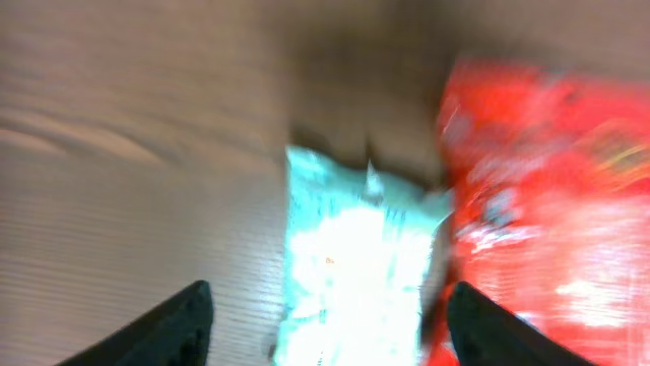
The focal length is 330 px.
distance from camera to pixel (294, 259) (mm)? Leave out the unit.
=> 161
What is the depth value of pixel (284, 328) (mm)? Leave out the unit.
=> 168
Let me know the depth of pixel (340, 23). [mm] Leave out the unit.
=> 167
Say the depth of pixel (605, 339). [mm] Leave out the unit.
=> 151
